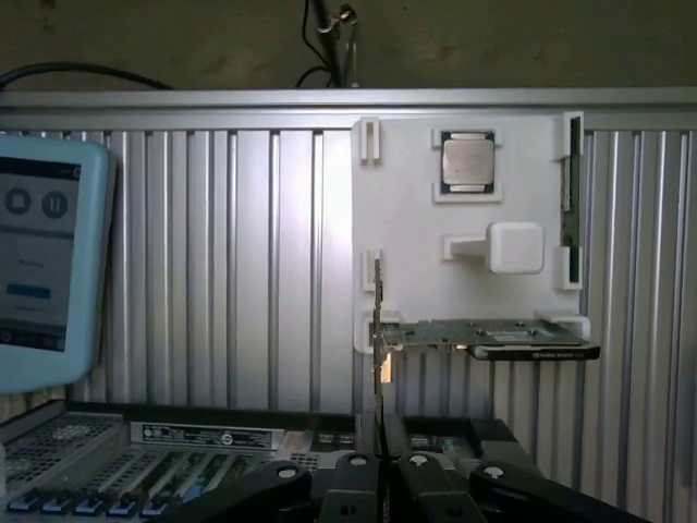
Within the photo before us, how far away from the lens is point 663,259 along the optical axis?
373 mm

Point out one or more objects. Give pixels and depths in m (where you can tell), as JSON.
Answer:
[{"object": "square silver processor", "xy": [468, 160], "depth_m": 0.359}, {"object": "flat green card", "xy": [468, 331], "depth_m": 0.331}, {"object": "ram", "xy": [379, 327]}, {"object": "white plastic parts holder", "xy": [420, 217], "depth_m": 0.375}]

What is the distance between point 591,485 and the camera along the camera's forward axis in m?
0.385

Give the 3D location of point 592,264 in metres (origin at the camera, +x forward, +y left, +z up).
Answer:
(0.378, -0.218, 0.002)

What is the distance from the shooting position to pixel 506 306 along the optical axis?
37.3 cm

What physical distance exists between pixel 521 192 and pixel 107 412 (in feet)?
1.401

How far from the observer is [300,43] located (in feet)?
4.059

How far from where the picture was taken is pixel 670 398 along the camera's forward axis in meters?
0.377

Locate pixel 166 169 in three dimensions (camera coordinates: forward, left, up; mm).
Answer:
(396, 169, 90)

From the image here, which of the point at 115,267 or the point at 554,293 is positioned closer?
the point at 554,293

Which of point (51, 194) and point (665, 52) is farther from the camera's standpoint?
point (665, 52)

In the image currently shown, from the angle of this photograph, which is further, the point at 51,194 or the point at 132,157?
the point at 132,157

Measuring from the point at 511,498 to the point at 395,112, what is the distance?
0.348 metres

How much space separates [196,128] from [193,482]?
0.301 m

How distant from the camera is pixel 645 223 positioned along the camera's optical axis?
37.3 centimetres

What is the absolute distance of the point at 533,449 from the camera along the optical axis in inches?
15.25

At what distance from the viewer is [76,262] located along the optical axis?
1.212ft

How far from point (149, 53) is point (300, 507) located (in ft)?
4.828
